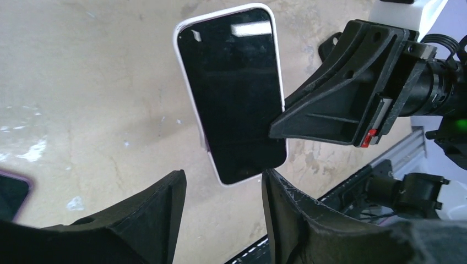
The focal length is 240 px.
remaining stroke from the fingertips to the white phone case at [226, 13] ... 0.080 m
